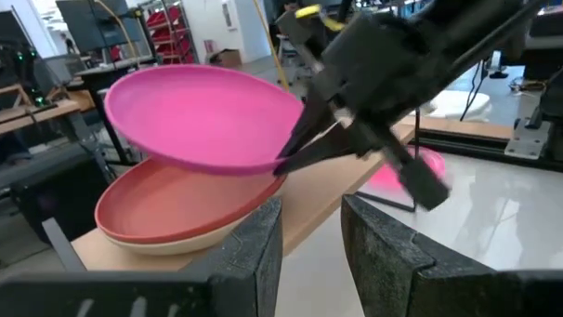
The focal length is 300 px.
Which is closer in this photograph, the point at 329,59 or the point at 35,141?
the point at 329,59

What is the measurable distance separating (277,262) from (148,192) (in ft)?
0.90

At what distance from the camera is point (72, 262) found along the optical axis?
0.23 metres

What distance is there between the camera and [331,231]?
49.6 cm

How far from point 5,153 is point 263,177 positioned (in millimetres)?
2882

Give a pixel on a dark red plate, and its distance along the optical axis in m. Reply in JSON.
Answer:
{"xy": [180, 203], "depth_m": 0.305}

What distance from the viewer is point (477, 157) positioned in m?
0.61

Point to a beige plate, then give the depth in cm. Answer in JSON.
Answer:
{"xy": [173, 248], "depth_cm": 23.9}

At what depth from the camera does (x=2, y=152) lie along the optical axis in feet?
7.44

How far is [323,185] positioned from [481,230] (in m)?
0.28

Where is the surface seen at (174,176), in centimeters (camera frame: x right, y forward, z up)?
(-12.7, 35.6, -2.1)

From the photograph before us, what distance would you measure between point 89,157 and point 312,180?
7.610ft

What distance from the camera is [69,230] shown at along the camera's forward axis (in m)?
2.10

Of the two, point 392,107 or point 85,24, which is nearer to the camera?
point 392,107

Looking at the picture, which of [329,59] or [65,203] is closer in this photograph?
[329,59]

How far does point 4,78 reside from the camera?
2131 millimetres

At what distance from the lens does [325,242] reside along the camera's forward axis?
0.48 meters

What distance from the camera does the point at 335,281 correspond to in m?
0.41

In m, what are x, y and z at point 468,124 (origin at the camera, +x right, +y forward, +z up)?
(0.458, 0.727, 0.084)
